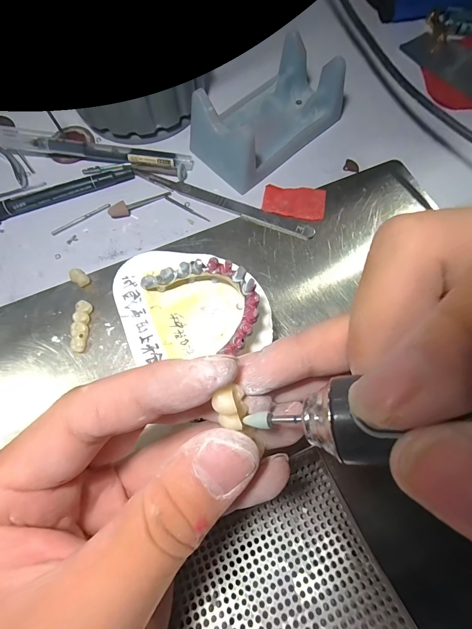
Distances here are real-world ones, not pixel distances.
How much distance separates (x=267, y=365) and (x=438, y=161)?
253 millimetres

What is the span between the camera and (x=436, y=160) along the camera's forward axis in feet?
0.801

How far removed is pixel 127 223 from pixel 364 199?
0.557 ft

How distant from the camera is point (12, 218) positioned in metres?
0.218

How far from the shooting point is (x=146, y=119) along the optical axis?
0.279 m

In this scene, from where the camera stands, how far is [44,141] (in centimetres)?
22.3

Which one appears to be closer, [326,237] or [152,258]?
[152,258]

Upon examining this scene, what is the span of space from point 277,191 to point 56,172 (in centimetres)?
16.6

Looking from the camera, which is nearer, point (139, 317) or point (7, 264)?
point (139, 317)

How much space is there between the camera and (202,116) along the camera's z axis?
0.670 ft

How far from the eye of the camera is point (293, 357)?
0.304 ft

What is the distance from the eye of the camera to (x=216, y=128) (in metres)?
0.204

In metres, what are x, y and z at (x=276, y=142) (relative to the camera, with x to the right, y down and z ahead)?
(0.031, -0.129, 0.232)

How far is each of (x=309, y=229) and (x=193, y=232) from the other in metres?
0.080

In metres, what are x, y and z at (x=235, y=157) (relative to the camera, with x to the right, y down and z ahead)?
(0.000, -0.104, 0.205)

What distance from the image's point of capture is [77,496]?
10.1cm

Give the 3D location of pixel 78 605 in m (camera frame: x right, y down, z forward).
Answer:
(-0.036, 0.066, 0.070)

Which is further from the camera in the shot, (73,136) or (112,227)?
(73,136)

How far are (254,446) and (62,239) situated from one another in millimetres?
200

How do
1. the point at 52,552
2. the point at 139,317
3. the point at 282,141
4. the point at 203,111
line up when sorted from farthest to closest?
the point at 282,141 → the point at 203,111 → the point at 139,317 → the point at 52,552

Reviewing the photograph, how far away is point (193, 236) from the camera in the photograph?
21.4cm

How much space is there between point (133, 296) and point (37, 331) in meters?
0.092

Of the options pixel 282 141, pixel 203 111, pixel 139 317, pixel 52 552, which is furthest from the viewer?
pixel 282 141
